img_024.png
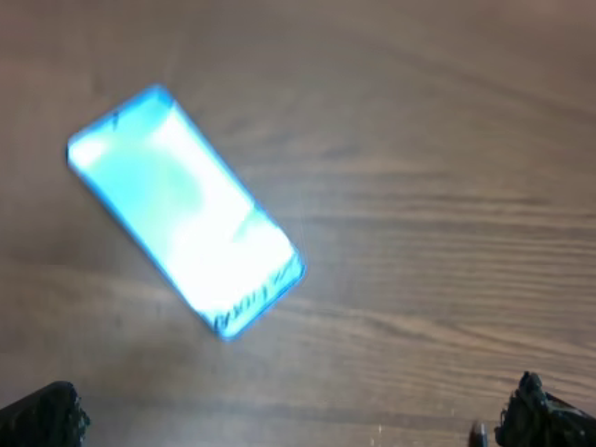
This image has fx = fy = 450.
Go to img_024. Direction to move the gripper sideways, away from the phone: right.
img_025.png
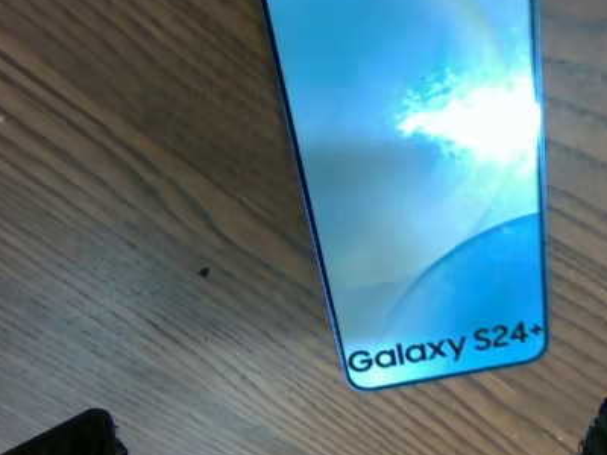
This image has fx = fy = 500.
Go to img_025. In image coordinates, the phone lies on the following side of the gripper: right.
